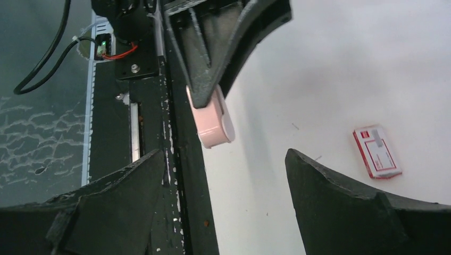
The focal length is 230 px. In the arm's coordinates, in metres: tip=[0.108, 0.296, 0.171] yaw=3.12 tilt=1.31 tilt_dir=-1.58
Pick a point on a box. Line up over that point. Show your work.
Box: at (373, 143)
Spot straight below the gripper: (231, 191)
Offset right in the picture ≈ 0.197 m
Offset up in the picture ≈ 0.060 m
Picture right, in the arm's axes = (cos(yaw), sin(yaw)) = (cos(3.12), sin(3.12)) = (-1.000, 0.022)
Picture up, in the arm's axes = (-sin(yaw), cos(yaw)) = (-0.022, -1.000)
Move = offset right × picture right + offset up × picture up = 0.197 × (-1.000, 0.022) + 0.060 × (-0.022, -1.000) = (-0.198, -0.056) m
New position = tip + move = (0.108, 0.296) + (-0.198, -0.056) = (-0.090, 0.240) m
Length of the move = √((-0.198)² + (-0.056)²) = 0.206 m
Lined up before the move (within 0.02 m)? 0.206 ≥ 0.02, so no
